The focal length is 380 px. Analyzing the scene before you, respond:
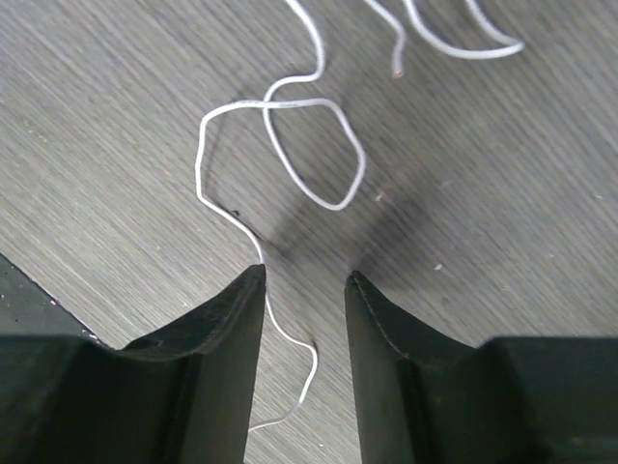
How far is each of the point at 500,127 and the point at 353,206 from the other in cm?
5.3

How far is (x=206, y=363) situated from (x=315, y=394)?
0.436 ft

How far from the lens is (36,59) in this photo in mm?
146

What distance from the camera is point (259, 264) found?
0.155 m

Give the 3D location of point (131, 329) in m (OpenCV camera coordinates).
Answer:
(-0.095, 0.052, 0.200)

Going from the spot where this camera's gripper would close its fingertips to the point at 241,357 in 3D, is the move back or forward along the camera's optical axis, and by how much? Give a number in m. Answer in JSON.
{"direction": "back", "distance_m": 0.050}

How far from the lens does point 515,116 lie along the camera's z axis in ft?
0.367

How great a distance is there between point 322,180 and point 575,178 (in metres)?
0.080

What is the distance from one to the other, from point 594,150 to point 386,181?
0.061 meters

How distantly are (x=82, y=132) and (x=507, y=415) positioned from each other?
175 mm

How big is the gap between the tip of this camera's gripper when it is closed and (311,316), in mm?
24

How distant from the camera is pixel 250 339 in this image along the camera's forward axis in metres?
0.114

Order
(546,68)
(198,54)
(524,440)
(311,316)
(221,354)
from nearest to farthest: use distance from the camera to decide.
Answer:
(524,440), (221,354), (546,68), (198,54), (311,316)

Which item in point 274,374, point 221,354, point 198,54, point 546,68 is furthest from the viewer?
point 274,374

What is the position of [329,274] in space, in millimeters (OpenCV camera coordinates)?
(8, 17, 152)

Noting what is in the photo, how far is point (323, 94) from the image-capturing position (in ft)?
0.405

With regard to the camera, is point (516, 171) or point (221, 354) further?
point (516, 171)

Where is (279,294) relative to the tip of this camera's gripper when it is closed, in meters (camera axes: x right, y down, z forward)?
(-0.011, 0.009, 0.014)

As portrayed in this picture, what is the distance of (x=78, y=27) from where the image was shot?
13.6cm

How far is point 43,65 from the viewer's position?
146 mm

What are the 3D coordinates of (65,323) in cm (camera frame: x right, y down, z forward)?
(-14.0, 5.2, 21.3)

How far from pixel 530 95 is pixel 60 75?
0.167m

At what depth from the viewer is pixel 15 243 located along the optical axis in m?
0.196

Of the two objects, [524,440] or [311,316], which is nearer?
[524,440]

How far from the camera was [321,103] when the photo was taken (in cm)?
12.5

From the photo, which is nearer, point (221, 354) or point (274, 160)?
point (221, 354)

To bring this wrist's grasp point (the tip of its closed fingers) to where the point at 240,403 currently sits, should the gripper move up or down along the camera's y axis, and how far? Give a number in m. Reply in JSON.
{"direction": "down", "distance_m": 0.028}
